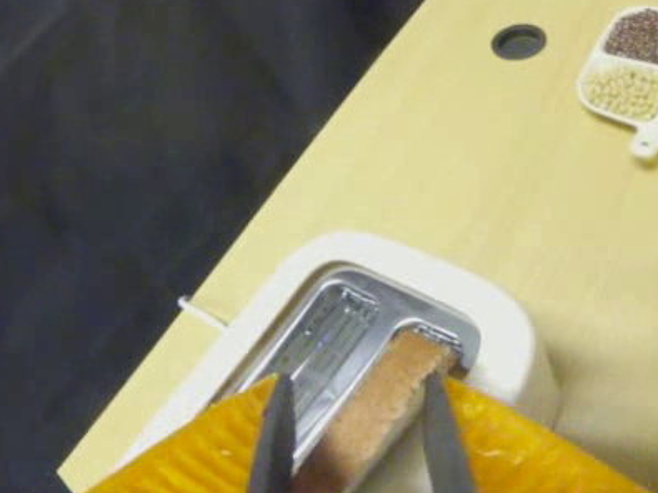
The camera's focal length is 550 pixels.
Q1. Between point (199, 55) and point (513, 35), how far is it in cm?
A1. 34.5 centimeters

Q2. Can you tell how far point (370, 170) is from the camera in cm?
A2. 44.8 centimeters

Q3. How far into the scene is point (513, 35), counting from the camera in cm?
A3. 46.2 centimeters

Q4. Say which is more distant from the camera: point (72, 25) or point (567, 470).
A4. point (72, 25)

